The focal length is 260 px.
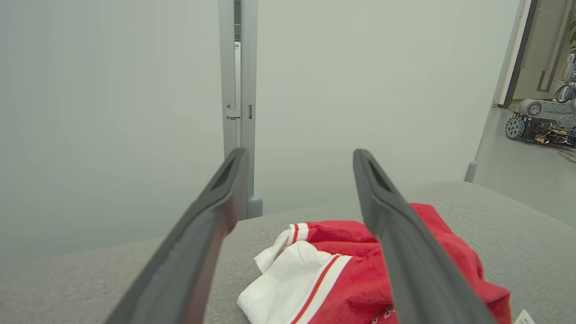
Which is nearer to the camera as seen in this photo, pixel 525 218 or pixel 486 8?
pixel 525 218

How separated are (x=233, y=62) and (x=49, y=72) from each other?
1.135 ft

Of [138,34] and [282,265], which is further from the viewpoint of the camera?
[138,34]

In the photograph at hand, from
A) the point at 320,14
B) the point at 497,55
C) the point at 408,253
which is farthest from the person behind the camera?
the point at 497,55

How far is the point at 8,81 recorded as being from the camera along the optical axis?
0.440m

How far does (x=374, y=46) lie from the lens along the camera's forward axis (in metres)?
0.691

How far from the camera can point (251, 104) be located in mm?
627

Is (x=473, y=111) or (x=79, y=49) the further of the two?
(x=473, y=111)

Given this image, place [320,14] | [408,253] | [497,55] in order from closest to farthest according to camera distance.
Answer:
[408,253] < [320,14] < [497,55]

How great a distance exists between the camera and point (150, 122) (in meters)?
0.559

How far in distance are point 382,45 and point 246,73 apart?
38.8cm

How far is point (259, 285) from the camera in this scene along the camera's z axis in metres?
0.268

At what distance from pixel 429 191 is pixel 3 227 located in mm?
907

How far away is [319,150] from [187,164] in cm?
35.6

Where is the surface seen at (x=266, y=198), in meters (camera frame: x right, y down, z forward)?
(-0.060, 0.103, 0.749)

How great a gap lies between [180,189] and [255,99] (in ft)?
0.936

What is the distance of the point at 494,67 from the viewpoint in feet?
2.960

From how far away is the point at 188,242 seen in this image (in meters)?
0.070

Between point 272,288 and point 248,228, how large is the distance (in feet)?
0.553

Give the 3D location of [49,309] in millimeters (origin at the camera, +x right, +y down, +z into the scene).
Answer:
(-244, 152, 264)

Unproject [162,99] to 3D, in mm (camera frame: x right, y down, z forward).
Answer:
(-269, -134, 550)

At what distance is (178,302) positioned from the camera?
6.0cm

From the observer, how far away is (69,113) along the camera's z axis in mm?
496
